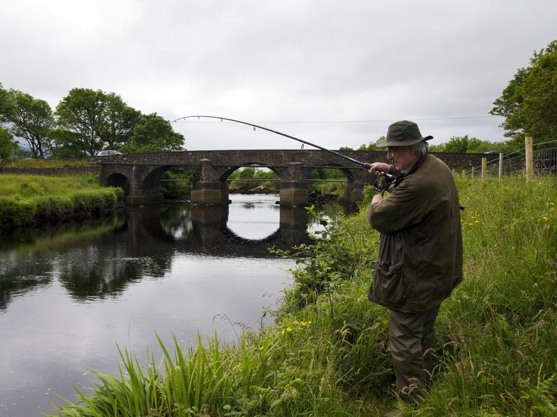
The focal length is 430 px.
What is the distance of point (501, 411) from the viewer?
2.10 metres

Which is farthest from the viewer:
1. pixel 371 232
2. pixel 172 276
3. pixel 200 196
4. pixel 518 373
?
pixel 200 196

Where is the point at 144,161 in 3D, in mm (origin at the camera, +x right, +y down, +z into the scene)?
(-11331, -3976, 36777)

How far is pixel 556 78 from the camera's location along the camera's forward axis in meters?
18.5

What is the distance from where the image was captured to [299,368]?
289 cm

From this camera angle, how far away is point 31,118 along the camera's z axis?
52485 millimetres

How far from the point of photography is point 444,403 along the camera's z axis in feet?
7.26

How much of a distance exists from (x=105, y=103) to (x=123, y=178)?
16072 mm

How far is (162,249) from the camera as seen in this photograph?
49.0 feet

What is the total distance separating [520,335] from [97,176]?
118 ft

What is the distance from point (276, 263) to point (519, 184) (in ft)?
25.6

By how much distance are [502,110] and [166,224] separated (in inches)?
972

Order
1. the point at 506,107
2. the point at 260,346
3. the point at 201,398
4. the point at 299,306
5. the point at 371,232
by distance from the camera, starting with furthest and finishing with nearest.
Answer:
the point at 506,107
the point at 371,232
the point at 299,306
the point at 260,346
the point at 201,398

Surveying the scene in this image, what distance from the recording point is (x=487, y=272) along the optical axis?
11.1 feet

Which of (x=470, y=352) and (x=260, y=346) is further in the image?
(x=260, y=346)

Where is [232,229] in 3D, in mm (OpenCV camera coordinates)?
(-2301, 1028, 21675)

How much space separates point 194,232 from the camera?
19874mm

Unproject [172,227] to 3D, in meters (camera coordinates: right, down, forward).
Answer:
(-5.33, 0.94, 21.79)

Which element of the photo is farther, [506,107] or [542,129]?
[506,107]

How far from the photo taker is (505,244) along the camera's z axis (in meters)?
3.87

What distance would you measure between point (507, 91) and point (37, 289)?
3028 centimetres

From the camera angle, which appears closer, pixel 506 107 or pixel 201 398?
pixel 201 398

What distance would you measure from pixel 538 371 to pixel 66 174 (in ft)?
123
